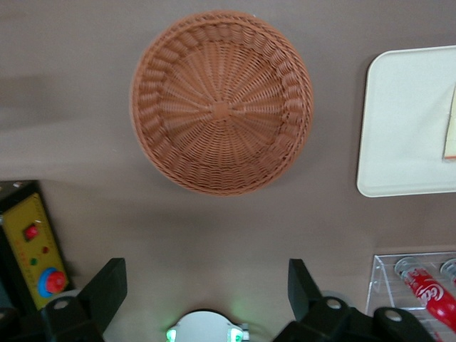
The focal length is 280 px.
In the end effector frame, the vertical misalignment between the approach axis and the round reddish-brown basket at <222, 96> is thirteen centimetres up.
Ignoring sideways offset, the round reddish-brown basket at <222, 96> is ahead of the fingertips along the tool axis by thirty-four centimetres.
